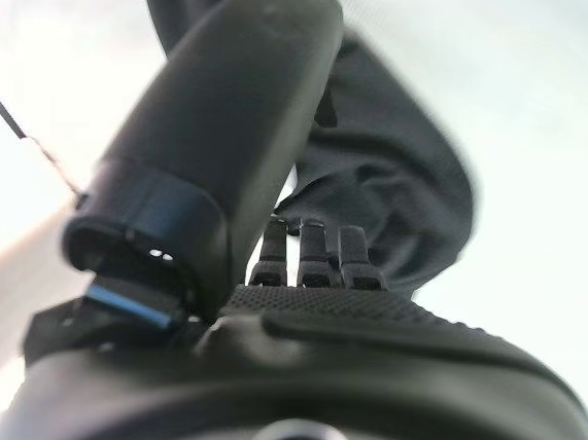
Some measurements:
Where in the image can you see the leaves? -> Leaves not found
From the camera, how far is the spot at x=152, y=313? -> About 44 millimetres
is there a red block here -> No
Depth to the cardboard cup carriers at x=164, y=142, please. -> Not found
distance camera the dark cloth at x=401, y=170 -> About 302 millimetres
